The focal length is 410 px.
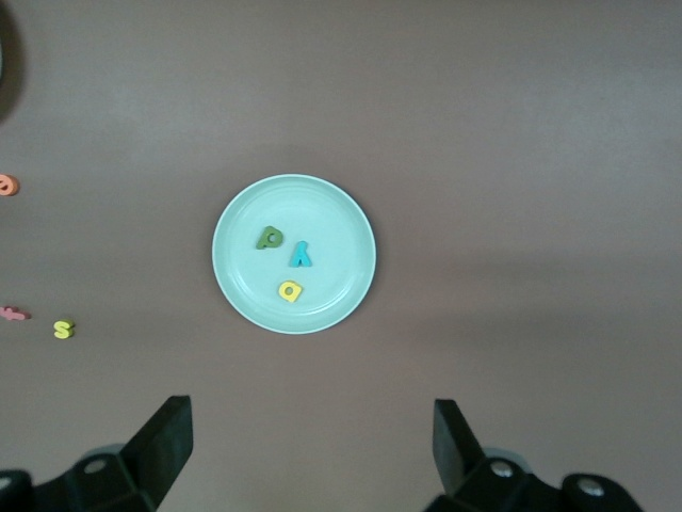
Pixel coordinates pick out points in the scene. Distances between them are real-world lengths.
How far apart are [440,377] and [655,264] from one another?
0.311 m

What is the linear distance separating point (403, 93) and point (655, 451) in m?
0.599

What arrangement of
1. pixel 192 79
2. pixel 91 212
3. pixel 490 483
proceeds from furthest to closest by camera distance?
1. pixel 91 212
2. pixel 192 79
3. pixel 490 483

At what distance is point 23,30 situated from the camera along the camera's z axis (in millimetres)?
478

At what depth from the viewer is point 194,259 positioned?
1.738 feet

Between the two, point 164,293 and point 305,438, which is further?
point 305,438

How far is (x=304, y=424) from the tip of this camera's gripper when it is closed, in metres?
0.446

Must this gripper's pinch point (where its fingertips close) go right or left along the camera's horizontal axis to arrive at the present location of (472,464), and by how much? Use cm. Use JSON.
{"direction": "right", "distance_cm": 4.6}

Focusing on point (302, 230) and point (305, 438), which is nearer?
point (302, 230)

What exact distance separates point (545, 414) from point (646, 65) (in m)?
0.455

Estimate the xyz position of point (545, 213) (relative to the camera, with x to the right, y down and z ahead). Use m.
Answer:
(0.251, -0.055, 0.512)

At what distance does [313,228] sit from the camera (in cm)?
51.3

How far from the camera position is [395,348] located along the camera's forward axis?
0.549 meters

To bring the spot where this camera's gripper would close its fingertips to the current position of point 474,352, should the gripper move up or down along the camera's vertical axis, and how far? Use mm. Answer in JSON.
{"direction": "down", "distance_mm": 67}

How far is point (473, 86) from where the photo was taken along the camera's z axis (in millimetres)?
484

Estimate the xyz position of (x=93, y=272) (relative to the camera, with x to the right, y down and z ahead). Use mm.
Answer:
(-327, 19, 535)

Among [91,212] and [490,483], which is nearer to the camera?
[490,483]

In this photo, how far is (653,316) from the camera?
0.535 m

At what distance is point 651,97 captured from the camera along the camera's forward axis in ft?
1.589

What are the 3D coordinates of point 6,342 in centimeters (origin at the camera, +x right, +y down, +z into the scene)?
(-45.8, 11.6, 55.6)

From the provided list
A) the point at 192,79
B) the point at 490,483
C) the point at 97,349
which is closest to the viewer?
the point at 490,483

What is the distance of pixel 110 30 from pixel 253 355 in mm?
432

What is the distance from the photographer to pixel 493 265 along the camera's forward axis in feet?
1.722

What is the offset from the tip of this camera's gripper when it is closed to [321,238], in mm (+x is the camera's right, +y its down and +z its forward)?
(-17, -84, 352)

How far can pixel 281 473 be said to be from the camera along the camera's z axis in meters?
0.589

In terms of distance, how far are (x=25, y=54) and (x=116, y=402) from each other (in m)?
0.454

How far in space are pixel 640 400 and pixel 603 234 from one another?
24.2cm
